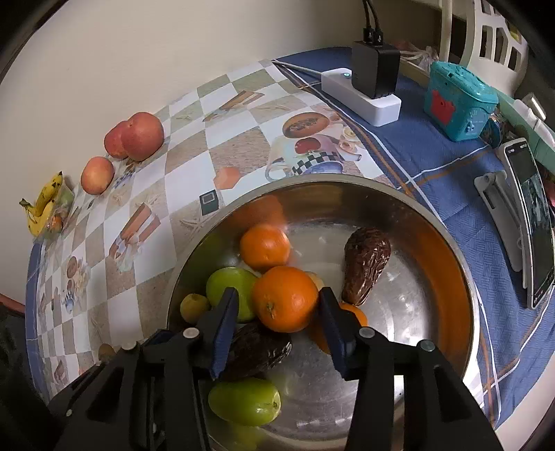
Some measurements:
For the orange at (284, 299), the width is 3.6 cm.
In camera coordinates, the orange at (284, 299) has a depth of 10.7 cm.
